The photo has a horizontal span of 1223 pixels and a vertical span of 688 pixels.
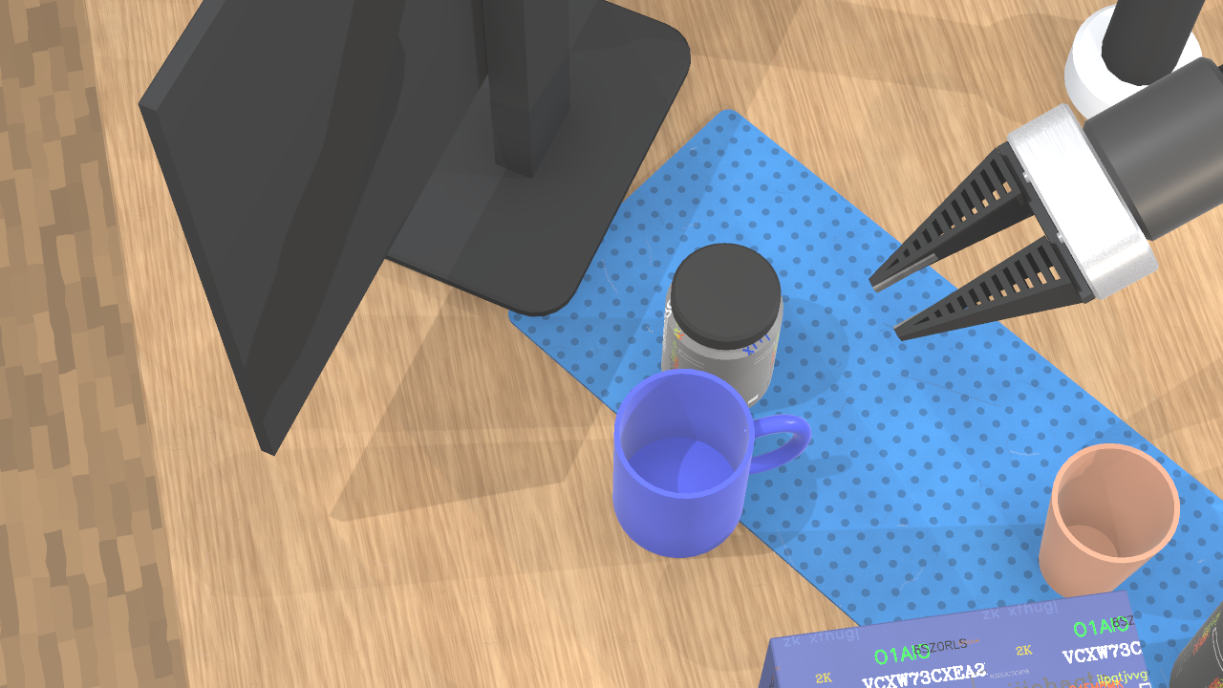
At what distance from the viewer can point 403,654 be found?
123.7 centimetres

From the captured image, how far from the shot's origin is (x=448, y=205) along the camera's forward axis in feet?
4.406

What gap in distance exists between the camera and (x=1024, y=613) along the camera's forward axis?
102.9 cm

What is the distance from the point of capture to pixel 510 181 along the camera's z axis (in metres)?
1.351

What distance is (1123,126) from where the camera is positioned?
3.244ft

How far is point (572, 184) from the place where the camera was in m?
1.350

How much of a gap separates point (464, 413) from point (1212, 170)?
19.25 inches

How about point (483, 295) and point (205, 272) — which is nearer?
point (205, 272)

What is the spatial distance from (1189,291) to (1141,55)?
14.4 cm

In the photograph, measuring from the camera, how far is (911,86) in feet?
4.580

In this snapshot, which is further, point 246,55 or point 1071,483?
point 1071,483

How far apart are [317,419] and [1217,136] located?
560 mm

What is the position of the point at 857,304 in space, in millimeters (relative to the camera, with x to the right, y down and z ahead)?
(147, -24, 1328)

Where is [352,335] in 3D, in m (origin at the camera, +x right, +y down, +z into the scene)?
(-0.154, -0.005, 1.320)

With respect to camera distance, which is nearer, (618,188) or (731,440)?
(731,440)

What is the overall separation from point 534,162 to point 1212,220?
0.415 m

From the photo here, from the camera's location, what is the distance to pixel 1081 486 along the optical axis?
1223 millimetres
